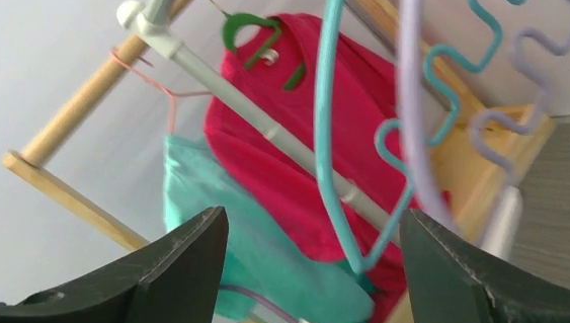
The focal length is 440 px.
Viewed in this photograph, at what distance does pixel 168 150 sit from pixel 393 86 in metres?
0.47

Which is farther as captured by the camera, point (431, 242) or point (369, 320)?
point (369, 320)

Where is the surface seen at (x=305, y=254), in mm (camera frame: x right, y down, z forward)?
(26, 113, 531)

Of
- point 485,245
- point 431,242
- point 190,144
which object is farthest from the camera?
point 485,245

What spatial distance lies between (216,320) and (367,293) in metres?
0.29

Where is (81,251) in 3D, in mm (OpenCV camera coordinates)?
(-319, 142, 714)

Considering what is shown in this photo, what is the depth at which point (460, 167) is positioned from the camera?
802mm

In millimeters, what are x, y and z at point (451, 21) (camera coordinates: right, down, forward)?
(274, -230, 701)

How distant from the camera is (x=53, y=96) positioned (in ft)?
2.27

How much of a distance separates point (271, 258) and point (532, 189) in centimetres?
41.4

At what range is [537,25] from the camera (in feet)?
1.93

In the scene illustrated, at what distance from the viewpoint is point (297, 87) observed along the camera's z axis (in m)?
0.66

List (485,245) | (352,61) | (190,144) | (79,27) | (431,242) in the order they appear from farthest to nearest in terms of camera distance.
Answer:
(352,61), (79,27), (485,245), (190,144), (431,242)

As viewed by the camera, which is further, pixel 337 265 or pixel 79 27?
pixel 79 27

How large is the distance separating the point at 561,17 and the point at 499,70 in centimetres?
17.0

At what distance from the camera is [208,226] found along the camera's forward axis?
0.13 metres

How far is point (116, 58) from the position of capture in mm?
595

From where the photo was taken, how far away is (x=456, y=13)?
68.1cm

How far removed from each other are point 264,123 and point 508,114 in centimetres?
48.1

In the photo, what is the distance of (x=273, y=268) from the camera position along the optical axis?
50.3 cm

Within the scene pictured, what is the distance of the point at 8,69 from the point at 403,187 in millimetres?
621

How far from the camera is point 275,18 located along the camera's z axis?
702mm

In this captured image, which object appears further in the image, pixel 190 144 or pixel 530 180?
pixel 530 180
